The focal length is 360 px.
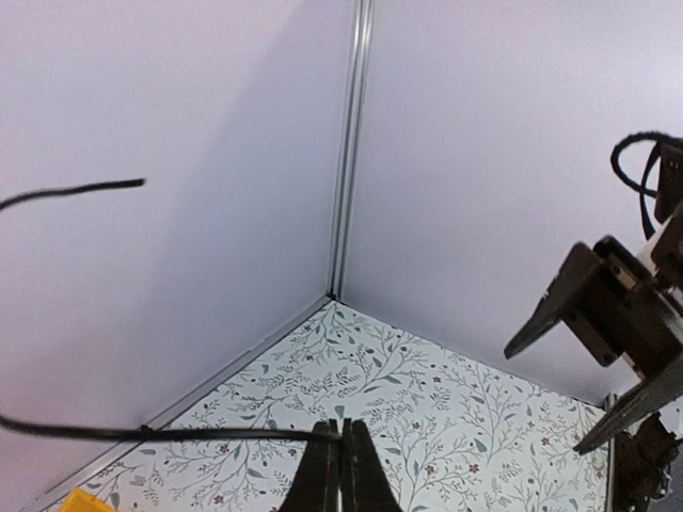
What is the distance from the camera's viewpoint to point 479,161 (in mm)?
646

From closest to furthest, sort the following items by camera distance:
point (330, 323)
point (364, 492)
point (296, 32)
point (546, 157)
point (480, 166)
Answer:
point (364, 492), point (296, 32), point (546, 157), point (480, 166), point (330, 323)

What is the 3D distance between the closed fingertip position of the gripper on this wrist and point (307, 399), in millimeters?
553

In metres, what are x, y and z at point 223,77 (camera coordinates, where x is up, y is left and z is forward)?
(0.242, 0.160, 0.452)

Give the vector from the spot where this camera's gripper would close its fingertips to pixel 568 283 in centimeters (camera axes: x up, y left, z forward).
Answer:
(3.3, -13.2, 8.6)

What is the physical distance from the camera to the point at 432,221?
744 mm

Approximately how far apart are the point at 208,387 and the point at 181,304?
0.18 meters

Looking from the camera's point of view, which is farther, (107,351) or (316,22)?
(316,22)

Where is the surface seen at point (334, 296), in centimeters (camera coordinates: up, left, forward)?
(-11.6, 0.9, 93.7)

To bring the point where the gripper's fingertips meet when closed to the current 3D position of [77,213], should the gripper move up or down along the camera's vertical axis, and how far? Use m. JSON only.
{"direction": "up", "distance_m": 0.094}

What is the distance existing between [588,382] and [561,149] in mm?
517

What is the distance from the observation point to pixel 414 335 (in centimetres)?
79.1

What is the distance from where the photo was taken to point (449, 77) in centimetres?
61.8

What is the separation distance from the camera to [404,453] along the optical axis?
512 millimetres

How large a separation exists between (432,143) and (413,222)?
176mm

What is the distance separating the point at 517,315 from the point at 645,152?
42.2cm

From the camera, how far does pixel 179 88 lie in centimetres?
40.2

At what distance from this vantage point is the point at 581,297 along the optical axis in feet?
0.68

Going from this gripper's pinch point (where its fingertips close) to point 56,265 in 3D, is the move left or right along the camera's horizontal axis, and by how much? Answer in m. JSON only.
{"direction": "left", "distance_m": 0.323}

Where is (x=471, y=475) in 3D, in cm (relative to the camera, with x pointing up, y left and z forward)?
(-35.4, -21.0, 47.4)

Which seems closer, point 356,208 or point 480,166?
point 480,166

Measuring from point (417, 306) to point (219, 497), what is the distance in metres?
0.59

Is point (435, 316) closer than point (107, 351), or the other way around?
point (107, 351)

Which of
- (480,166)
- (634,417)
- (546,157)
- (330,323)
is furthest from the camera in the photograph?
(330,323)

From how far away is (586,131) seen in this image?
0.52 m

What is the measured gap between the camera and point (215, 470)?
1.476 feet

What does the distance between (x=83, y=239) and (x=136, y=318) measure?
14.7cm
